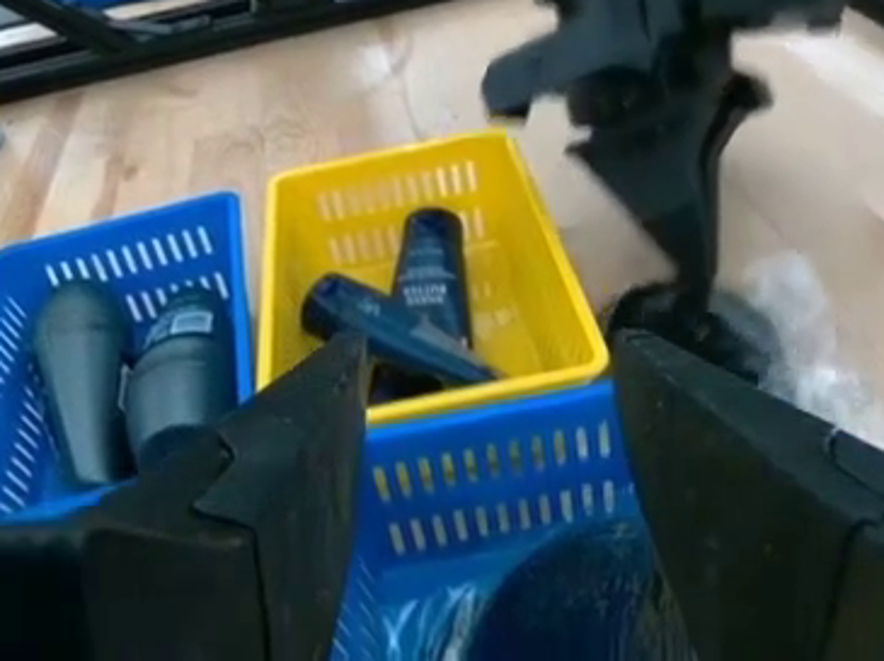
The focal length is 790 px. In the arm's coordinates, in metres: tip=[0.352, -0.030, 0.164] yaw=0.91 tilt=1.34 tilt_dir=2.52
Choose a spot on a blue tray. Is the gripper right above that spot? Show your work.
Blue tray: pixel (163, 250)
Going straight down, the gripper lands: below the picture
Gap right in the picture ≈ -0.146 m
Gap up in the picture ≈ 0.211 m
Picture right, in the arm's axes = (cos(yaw), sin(yaw)) = (cos(0.91), sin(0.91)) = (0.614, 0.790)
Picture up, in the arm's axes = (-sin(yaw), cos(yaw)) = (-0.790, 0.614)
Move = gap right · picture right + gap up · picture up = -0.146 · (0.614, 0.790) + 0.211 · (-0.790, 0.614) = (-0.256, 0.014) m
Target = tip + move = (0.352, -0.030) + (-0.256, 0.014) = (0.096, -0.016) m
Distance to move = √((-0.256)² + 0.014²) = 0.256 m
Lined up (within 0.02 m)? 0.256 ≥ 0.02, so no
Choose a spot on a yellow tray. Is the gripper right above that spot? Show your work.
Yellow tray: pixel (342, 202)
Going straight down, the gripper lands: below the picture
Gap right in the picture ≈ -0.063 m
Gap up in the picture ≈ 0.228 m
Picture right, in the arm's axes = (cos(yaw), sin(yaw)) = (cos(0.91), sin(0.91)) = (0.614, 0.790)
Picture up, in the arm's axes = (-sin(yaw), cos(yaw)) = (-0.790, 0.614)
Move = gap right · picture right + gap up · picture up = -0.063 · (0.614, 0.790) + 0.228 · (-0.790, 0.614) = (-0.219, 0.090) m
Target = tip + move = (0.352, -0.030) + (-0.219, 0.090) = (0.133, 0.060) m
Distance to move = √((-0.219)² + 0.090²) = 0.237 m
Lined up (within 0.02 m)? 0.237 ≥ 0.02, so no
